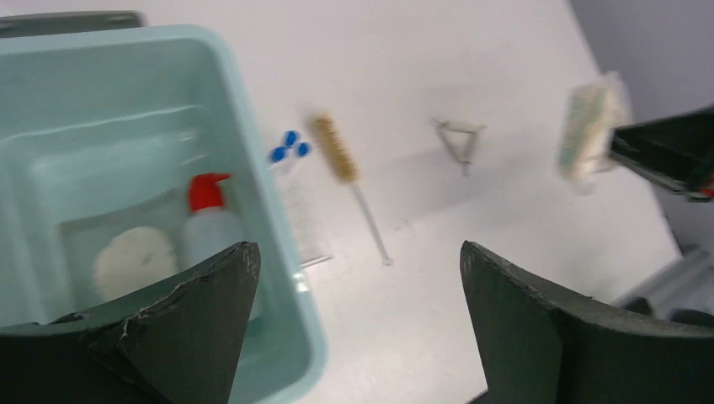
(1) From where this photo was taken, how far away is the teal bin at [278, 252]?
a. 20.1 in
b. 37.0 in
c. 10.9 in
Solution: c
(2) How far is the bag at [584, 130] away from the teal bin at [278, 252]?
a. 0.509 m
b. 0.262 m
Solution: b
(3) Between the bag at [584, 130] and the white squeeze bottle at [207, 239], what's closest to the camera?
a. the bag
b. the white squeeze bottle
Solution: a
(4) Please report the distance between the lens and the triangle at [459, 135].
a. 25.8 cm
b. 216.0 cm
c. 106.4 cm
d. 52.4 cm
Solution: d
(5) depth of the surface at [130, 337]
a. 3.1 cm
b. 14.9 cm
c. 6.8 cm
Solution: c
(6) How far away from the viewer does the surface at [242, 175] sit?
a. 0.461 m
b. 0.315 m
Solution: b
